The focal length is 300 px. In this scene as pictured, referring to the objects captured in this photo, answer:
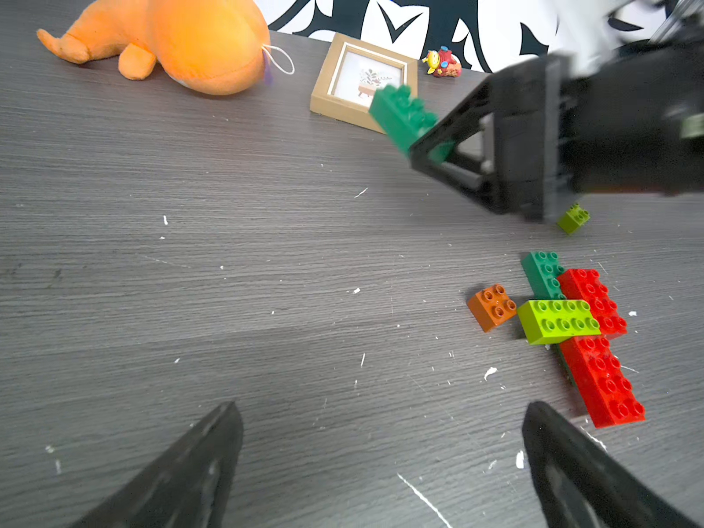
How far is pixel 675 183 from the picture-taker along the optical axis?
10.9 centimetres

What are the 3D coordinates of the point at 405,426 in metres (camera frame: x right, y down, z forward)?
(0.040, 0.111, 0.218)

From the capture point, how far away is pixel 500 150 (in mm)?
128

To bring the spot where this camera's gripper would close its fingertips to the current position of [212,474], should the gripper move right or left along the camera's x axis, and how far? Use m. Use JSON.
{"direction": "left", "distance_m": 0.049}

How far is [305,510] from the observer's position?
18.6 centimetres

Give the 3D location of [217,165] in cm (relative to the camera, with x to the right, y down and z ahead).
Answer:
(-13.7, -9.5, 31.4)

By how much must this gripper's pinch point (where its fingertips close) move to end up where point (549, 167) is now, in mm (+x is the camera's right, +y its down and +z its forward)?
(77, -86, 23)

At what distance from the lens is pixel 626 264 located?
35.4 cm

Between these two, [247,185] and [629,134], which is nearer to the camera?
[629,134]

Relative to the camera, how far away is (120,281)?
23.7cm

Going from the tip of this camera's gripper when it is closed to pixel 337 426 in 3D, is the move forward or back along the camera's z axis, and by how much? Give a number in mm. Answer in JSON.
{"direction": "forward", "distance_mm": 115}

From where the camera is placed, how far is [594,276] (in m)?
0.278

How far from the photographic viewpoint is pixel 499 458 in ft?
0.710

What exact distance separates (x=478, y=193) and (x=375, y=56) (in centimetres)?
43.0

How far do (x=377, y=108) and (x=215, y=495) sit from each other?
21.9 cm

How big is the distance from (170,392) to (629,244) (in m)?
0.542

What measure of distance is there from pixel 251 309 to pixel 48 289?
135mm

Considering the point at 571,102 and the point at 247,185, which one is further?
the point at 247,185

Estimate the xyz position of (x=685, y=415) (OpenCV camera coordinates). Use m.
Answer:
(0.319, 0.136, 0.259)

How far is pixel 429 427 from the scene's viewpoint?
0.220m

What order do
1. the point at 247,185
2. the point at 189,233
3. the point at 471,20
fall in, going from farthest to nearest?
the point at 471,20 → the point at 247,185 → the point at 189,233

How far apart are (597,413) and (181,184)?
408 mm

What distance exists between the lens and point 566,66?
0.118 metres

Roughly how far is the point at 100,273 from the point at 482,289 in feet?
1.071

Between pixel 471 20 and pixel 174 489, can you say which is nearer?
pixel 174 489

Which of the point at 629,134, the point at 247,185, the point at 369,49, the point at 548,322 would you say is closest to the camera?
the point at 629,134

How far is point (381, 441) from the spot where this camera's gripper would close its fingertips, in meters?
0.134
